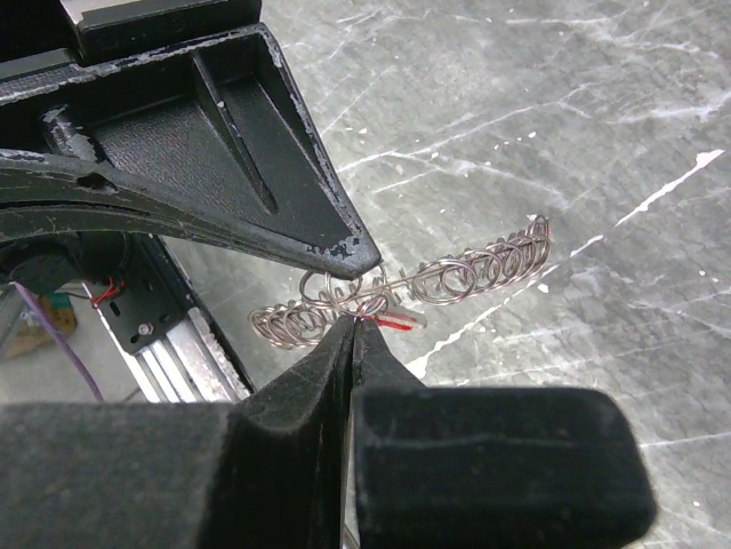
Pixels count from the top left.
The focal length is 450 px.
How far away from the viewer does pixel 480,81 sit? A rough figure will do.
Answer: The depth is 39 cm.
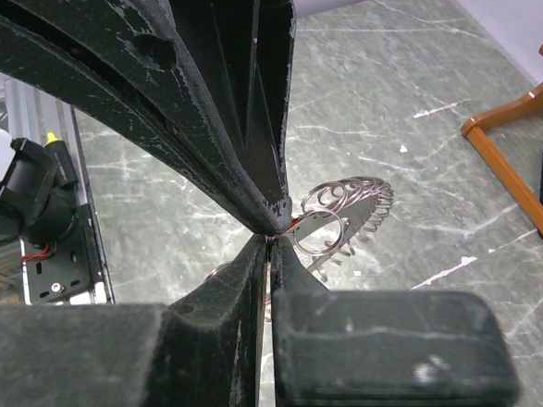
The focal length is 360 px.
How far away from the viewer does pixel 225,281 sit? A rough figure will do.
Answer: The depth is 9 cm.
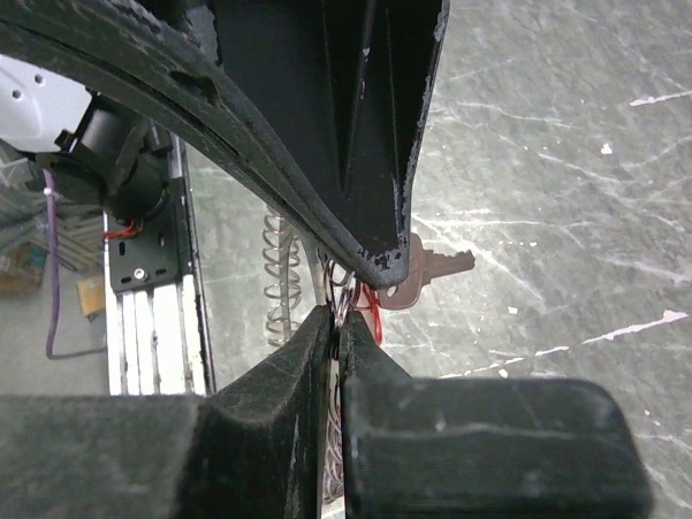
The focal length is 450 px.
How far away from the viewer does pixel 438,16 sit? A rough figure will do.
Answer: The depth is 10 cm.
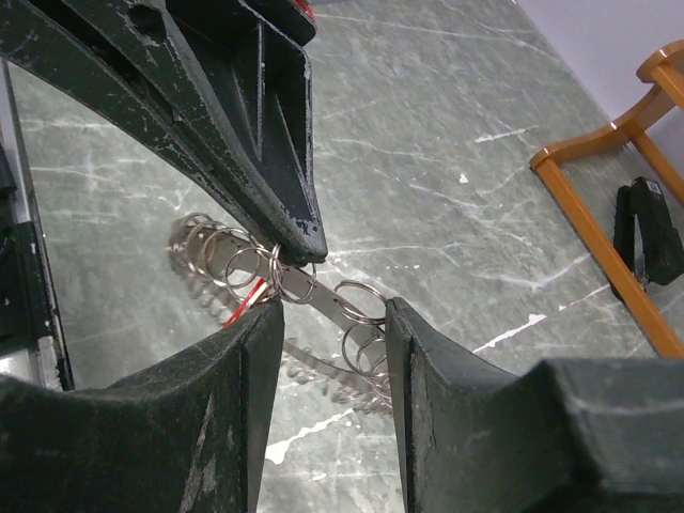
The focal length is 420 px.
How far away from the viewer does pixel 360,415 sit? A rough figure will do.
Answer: The depth is 37 cm.
